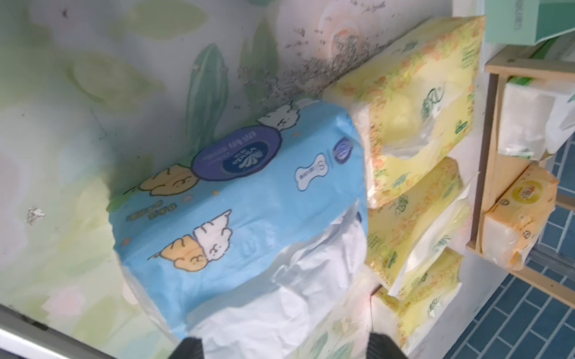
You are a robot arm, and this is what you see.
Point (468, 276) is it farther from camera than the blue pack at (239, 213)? Yes.
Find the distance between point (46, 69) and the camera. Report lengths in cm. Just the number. 12.3
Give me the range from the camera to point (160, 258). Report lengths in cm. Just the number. 12.8
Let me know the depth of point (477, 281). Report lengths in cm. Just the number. 63.9
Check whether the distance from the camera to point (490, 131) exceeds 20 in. No.
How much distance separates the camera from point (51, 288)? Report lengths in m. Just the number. 0.157
